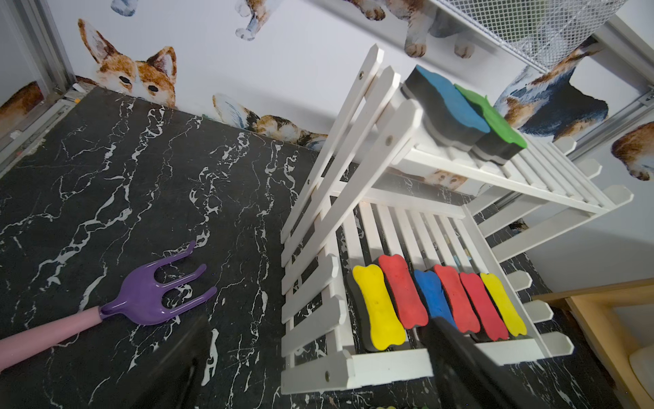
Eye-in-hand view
<question>Determine the lateral and vertical displacement of the end effector required to align it with the pink handle near x=56, y=331 in the tool frame.</question>
<answer>Left 25.5cm, down 11.9cm.</answer>
